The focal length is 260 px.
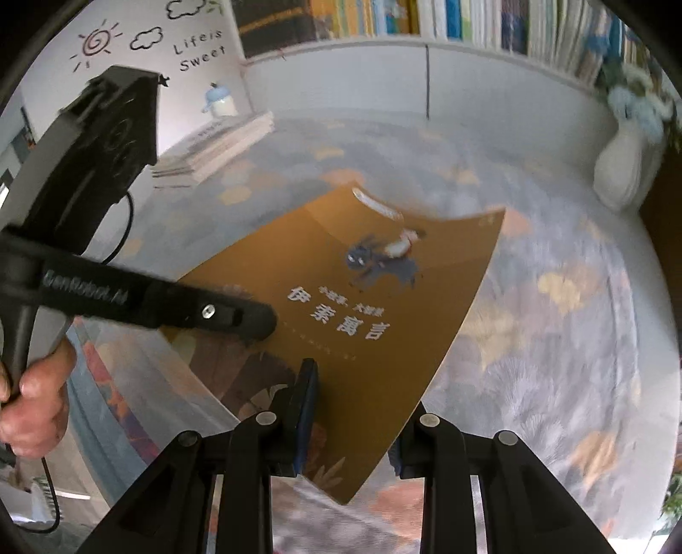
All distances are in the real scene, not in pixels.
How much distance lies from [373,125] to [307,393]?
1.530 feet

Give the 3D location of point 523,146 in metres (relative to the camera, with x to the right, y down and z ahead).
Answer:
(0.333, -0.288, 0.340)

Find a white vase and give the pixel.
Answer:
(619, 163)

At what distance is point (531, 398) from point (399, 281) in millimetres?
122

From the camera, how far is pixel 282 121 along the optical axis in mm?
477

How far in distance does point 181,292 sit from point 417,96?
21.89 inches

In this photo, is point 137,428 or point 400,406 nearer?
point 400,406

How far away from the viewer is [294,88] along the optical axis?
48.6cm

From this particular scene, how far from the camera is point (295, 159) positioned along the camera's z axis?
1.093ft

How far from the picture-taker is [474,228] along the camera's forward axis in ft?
0.581

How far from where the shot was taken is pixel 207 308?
10.4cm

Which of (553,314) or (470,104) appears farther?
(470,104)

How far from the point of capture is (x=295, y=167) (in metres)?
0.318

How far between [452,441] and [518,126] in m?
0.560

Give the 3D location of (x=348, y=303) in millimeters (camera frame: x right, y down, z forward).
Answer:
(3, 1, 150)

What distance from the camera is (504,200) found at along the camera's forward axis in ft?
0.787

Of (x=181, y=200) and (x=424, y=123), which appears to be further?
(x=424, y=123)

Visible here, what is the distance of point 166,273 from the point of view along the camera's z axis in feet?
0.799
